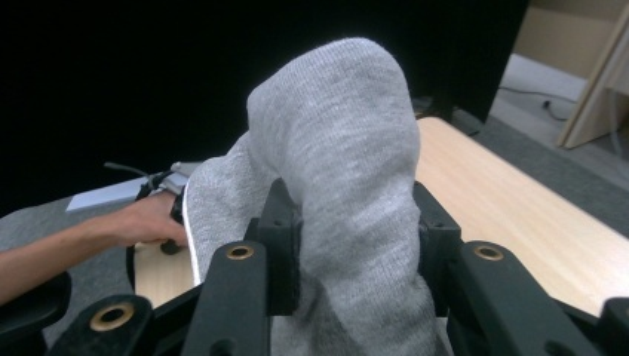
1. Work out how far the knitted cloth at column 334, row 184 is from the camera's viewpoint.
That's 3.1 in.
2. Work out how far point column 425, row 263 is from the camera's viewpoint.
That's 3.1 in.
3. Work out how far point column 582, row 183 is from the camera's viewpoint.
That's 58.0 in.
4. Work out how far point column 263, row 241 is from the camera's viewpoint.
That's 3.0 in.
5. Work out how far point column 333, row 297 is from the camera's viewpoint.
That's 3.0 in.
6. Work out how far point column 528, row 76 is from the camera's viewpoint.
That's 89.1 in.
